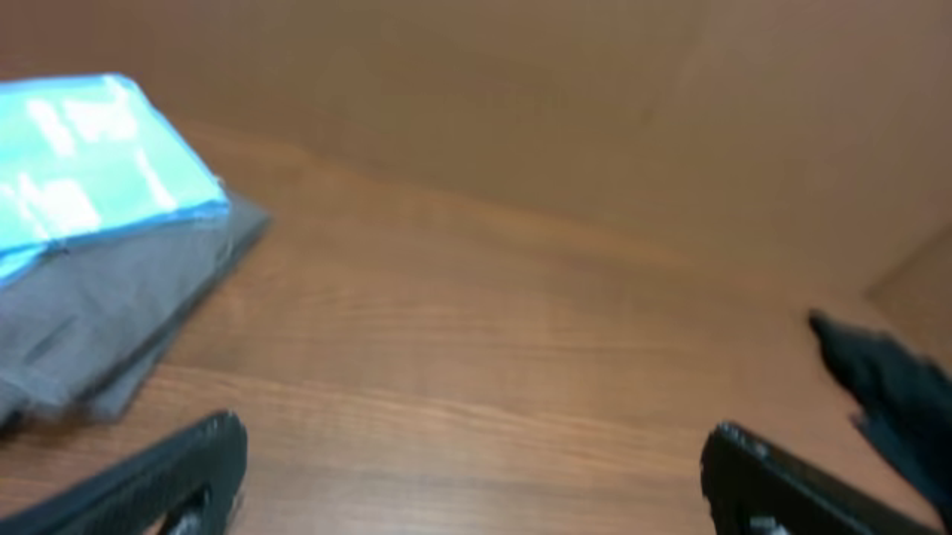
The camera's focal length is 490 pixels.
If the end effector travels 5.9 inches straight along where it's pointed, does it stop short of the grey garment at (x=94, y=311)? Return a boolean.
true
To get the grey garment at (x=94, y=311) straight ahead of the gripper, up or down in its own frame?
down
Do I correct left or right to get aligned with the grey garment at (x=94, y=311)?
left
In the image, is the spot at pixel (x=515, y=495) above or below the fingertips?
below
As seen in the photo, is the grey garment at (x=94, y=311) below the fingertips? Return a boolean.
false
